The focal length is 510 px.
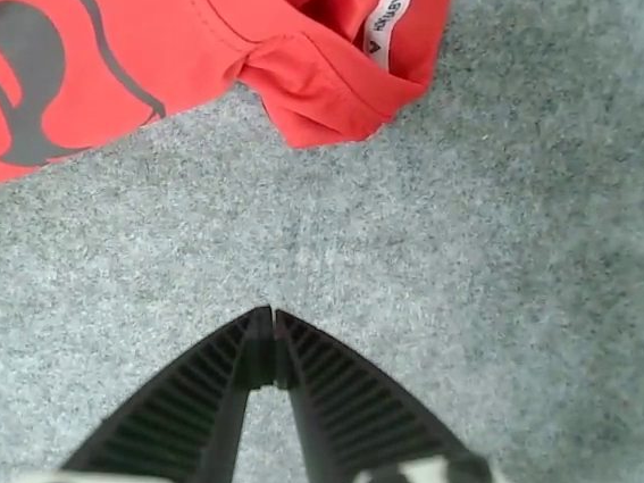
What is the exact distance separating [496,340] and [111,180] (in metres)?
0.183

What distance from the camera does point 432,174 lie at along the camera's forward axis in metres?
0.215

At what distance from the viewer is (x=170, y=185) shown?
21.6cm

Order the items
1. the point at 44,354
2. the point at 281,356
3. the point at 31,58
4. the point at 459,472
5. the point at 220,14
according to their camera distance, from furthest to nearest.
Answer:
the point at 44,354 → the point at 31,58 → the point at 220,14 → the point at 281,356 → the point at 459,472

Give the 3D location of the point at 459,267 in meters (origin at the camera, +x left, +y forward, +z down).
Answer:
(-0.059, 0.225, 0.011)

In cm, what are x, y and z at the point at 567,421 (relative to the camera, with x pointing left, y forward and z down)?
(-11.3, 24.3, 8.3)

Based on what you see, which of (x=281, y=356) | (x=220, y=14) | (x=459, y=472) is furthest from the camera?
(x=220, y=14)

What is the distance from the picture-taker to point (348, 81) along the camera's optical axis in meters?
0.178

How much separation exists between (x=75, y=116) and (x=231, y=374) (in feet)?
0.377

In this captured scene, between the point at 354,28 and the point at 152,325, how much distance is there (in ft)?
0.504

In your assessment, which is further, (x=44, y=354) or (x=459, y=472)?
(x=44, y=354)

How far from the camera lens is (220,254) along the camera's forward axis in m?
0.224

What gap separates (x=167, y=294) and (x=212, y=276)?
0.074 ft

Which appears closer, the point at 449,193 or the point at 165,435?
the point at 165,435

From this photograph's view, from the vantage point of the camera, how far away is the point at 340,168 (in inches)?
8.43

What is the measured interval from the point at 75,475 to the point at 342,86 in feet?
0.475

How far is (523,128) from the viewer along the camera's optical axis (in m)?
0.210

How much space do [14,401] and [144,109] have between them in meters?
0.167

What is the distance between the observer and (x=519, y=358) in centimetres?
23.6

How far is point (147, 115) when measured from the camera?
6.70 inches

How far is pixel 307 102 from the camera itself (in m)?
0.184

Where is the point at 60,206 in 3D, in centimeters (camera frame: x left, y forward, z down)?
(11.3, 21.9, -1.5)

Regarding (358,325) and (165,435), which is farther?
(358,325)
